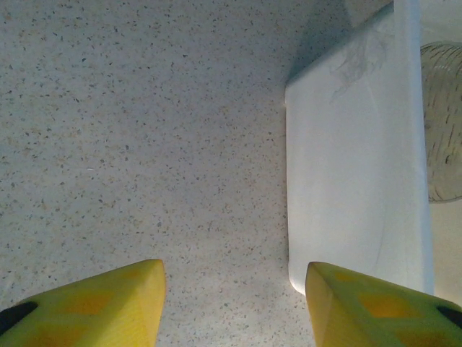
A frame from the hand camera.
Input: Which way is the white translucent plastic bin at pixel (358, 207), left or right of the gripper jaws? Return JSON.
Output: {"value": "right"}
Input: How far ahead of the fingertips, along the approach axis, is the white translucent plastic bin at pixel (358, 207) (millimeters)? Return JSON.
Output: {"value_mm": 135}
